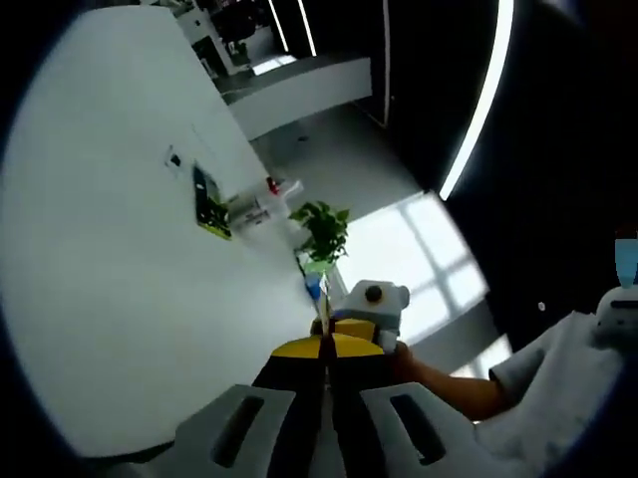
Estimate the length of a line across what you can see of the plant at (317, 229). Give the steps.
True size ~ 37.6 cm
Edges: (316, 261), (319, 202)
Size in pixels = sqrt((319 - 316)**2 + (261 - 202)**2) = 59 px
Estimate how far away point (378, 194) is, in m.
2.889
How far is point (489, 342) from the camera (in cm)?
193.0
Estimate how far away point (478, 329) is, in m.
2.037
